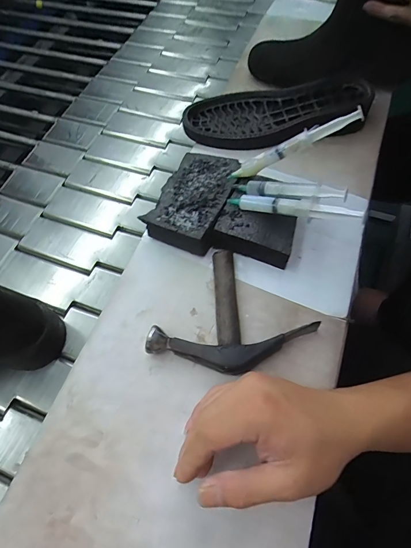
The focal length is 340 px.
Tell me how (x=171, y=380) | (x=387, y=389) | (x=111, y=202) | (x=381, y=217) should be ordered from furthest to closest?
(x=381, y=217) > (x=111, y=202) > (x=171, y=380) > (x=387, y=389)

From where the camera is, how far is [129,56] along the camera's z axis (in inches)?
28.77

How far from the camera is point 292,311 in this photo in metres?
0.360

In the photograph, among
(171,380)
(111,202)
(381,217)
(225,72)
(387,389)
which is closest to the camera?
(387,389)

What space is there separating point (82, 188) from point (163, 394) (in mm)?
365

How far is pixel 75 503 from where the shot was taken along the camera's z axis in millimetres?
289

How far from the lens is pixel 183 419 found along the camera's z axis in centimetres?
31.5

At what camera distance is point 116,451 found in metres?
0.305

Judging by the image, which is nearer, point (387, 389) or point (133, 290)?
point (387, 389)

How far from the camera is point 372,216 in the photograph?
117.1 cm

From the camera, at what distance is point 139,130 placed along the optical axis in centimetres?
60.0

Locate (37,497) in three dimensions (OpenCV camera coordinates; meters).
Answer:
(-0.143, 0.190, 0.291)

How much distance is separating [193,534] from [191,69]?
2.475 ft

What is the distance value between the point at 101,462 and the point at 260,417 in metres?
0.161

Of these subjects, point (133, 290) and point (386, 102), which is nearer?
point (133, 290)

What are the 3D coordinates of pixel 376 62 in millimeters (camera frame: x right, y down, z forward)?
(227, -280, 452)

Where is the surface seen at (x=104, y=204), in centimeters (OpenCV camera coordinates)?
(-15.5, -10.6, 52.3)

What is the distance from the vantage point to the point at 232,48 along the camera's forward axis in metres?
0.714

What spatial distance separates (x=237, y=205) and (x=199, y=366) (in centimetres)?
18.4

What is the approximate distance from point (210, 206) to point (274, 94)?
0.236 m

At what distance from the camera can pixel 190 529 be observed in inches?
10.92

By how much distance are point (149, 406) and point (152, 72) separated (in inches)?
25.66

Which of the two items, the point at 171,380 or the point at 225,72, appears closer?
the point at 171,380
